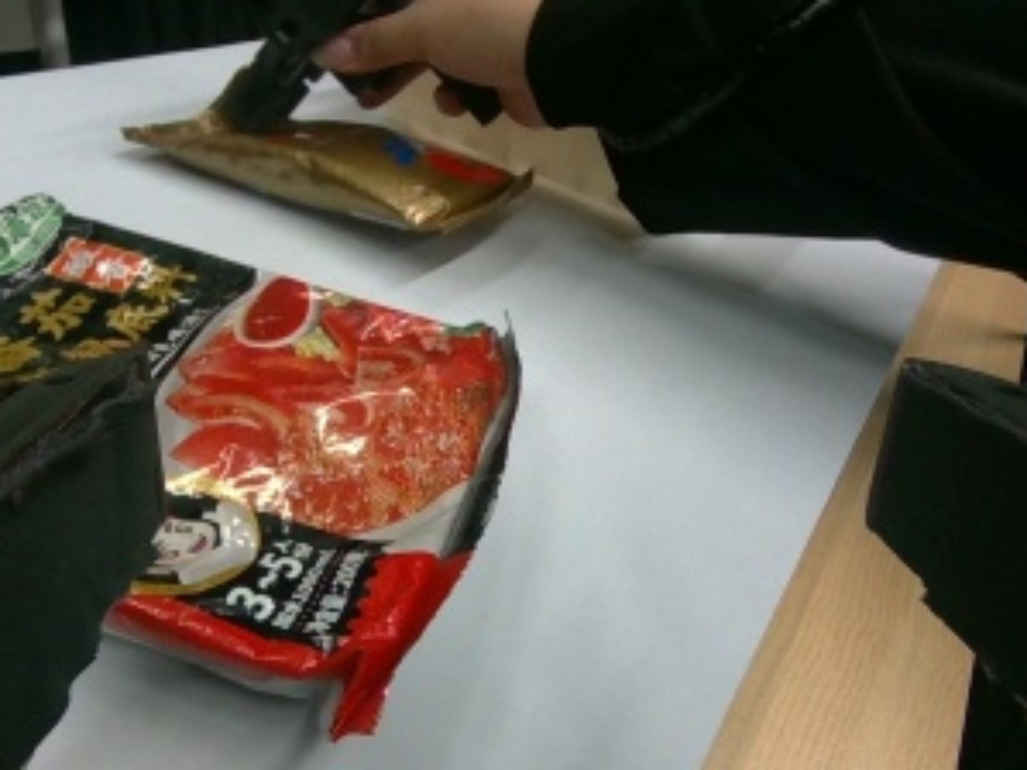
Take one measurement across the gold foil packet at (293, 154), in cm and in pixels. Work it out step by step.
Actual span ≈ 18.7 cm
Edge pixels: (151, 123), (506, 202)
Span in pixels = √((506 − 151)² + (202 − 123)²) = 364 px
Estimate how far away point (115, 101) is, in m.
0.445
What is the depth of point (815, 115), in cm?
28.0
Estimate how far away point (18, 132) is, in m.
0.393
